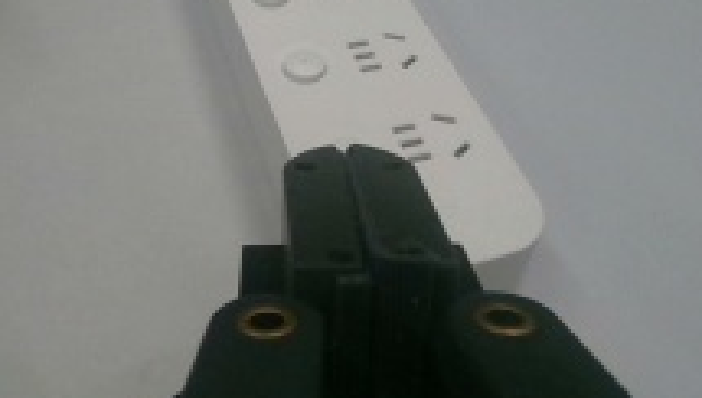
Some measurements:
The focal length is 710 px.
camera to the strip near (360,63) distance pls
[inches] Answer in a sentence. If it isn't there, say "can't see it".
I'd estimate 9.7 inches.

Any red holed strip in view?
no

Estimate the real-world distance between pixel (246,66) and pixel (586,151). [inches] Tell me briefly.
approx 5.2 inches

